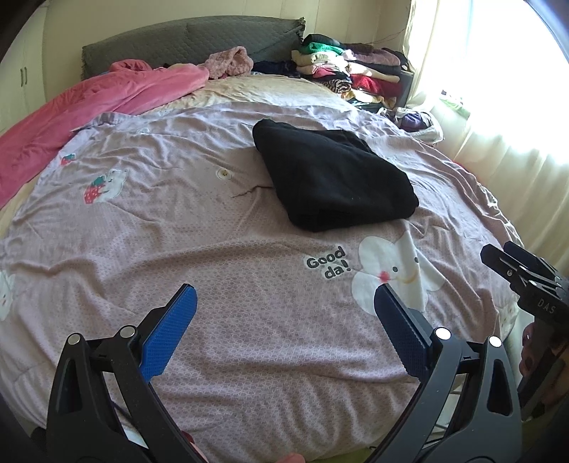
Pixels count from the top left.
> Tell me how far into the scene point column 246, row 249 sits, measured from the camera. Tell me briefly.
Around 21.3 cm.
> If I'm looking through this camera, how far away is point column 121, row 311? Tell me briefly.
14.9 cm, roughly.
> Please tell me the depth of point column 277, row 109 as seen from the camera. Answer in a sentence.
I'd estimate 57.5 cm.
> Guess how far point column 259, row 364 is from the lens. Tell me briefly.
Maybe 14.8 cm.
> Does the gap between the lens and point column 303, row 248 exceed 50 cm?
No
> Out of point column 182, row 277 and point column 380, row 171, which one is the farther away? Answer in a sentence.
Point column 380, row 171 is farther.
